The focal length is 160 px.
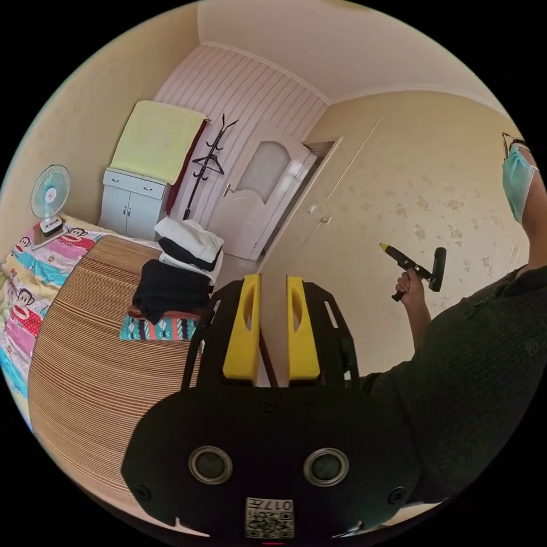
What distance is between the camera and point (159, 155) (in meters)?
1.064

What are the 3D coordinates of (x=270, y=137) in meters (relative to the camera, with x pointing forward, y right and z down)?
(1.548, -0.079, -1.787)

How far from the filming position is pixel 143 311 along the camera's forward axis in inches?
19.23

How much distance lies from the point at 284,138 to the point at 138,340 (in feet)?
8.056

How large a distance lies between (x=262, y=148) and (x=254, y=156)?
0.154m

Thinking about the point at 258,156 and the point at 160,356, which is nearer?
the point at 160,356

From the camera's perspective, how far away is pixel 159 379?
1.450 ft

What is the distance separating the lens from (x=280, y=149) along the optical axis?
5.544 feet

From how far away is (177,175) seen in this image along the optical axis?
1.280 meters

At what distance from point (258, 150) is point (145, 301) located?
2067 mm

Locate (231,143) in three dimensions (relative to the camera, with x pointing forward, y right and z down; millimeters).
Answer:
(1468, -538, -1615)

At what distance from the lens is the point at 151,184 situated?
45.03 inches

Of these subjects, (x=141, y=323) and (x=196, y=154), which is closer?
(x=141, y=323)

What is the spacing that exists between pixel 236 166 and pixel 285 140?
2.448 ft

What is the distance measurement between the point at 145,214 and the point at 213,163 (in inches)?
38.28

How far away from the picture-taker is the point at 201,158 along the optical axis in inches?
54.74

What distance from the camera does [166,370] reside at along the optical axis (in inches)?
18.93

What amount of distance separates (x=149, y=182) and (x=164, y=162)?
0.256m

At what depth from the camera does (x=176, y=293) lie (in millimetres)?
583

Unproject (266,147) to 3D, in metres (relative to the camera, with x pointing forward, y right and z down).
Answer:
(1.627, -0.130, -1.669)
